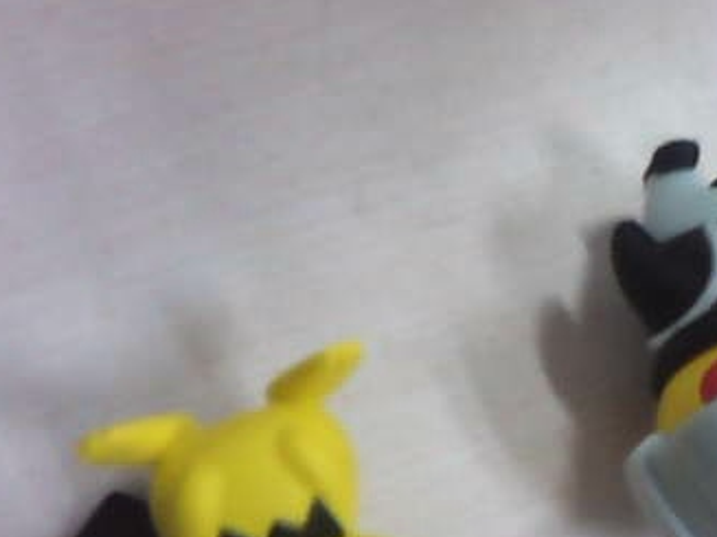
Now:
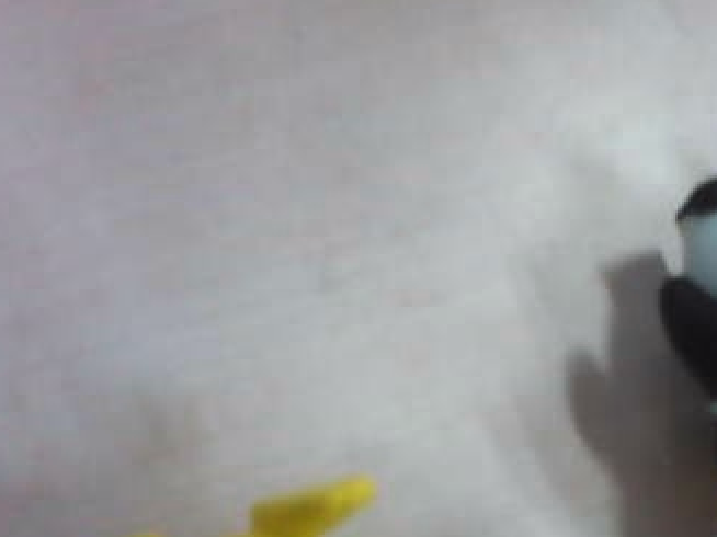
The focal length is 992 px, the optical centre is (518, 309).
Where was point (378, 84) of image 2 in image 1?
[394, 41]
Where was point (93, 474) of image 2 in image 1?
[168, 370]
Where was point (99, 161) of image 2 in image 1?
[162, 113]
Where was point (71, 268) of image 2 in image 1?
[143, 202]
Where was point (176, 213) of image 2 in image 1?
[227, 155]
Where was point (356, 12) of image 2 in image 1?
out of view
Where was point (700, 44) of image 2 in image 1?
out of view
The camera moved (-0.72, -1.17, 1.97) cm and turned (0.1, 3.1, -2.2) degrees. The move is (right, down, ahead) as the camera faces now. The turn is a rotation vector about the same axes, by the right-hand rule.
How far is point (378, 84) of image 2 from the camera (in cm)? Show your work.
In image 1: (394, 41)
Lens distortion: small
Corrected for the turn = (394, 41) rotated by (-0.1, -3.1, 2.2) degrees = (350, 35)
Disparity in y = 35 - 84 = -49 px
Pixels from centre = 35 - 309 = -274 px
Depth = (focal length * move down - pixels from centre * move ahead) / disparity = (992 * (-1.17) - (-274) * 1.97) / (-49) = (-1160.64 - (-539.78)) / (-49) = -620.86 / (-49) = 12.7 cm
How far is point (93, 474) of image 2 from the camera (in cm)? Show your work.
In image 1: (168, 370)
Lens distortion: small
Corrected for the turn = (168, 370) rotated by (-0.1, -3.1, 2.2) degrees = (104, 358)
Disparity in y = 358 - 474 = -116 px
Pixels from centre = 358 - 309 = 49 px
Depth = (focal length * move down - pixels from centre * move ahead) / disparity = (992 * (-1.17) - 49 * 1.97) / (-116) = (-1160.64 - 96.53) / (-116) = -1257.17 / (-116) = 10.8 cm
